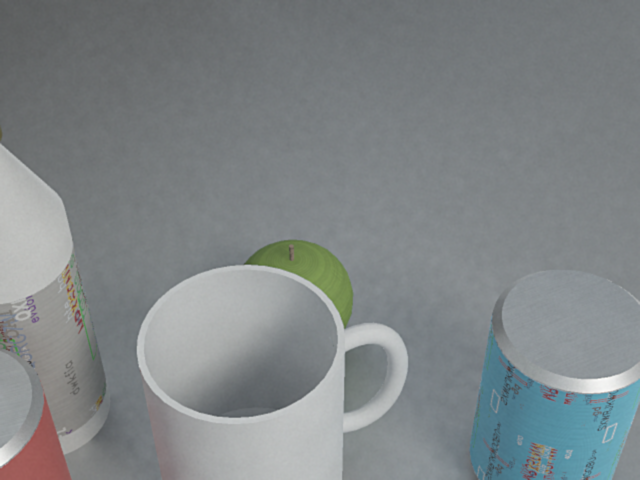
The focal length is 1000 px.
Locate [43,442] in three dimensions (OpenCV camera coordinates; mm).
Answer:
(-118, 86, 425)

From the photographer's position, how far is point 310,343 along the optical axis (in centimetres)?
49.2

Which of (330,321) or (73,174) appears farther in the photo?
(73,174)

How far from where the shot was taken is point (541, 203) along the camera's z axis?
0.67 m

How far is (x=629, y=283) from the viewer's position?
62.0 centimetres

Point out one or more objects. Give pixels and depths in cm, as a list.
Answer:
- can (557, 379): 42.9 cm

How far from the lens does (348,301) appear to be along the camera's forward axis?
55.5 centimetres

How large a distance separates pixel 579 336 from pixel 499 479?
94 millimetres

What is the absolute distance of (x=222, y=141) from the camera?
28.52 inches

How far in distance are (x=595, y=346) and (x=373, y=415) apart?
0.12 m

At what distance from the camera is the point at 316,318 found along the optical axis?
474 mm

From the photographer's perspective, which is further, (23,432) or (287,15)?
(287,15)

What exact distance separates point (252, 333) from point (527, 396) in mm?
142

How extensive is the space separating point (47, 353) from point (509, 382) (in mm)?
218

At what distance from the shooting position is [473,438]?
1.681 ft

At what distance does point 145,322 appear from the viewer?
45.0 centimetres

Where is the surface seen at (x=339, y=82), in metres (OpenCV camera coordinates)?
(0.015, -0.122, 0.777)

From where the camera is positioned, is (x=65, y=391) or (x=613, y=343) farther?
(x=65, y=391)
